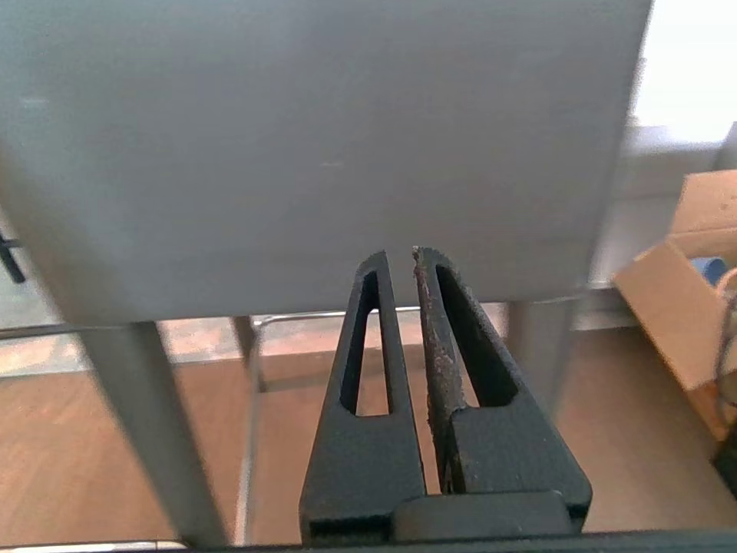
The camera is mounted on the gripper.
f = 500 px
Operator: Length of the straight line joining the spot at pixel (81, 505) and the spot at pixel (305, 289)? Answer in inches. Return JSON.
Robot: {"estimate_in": 29.2}
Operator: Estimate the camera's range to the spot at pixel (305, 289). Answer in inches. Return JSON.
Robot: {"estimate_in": 13.4}
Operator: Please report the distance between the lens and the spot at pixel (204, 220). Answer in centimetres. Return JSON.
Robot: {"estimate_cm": 30.4}
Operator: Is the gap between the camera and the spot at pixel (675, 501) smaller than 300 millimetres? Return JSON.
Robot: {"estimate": false}
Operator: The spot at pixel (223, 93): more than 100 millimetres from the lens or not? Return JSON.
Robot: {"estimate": true}
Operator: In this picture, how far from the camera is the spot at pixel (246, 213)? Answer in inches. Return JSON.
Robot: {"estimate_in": 12.0}
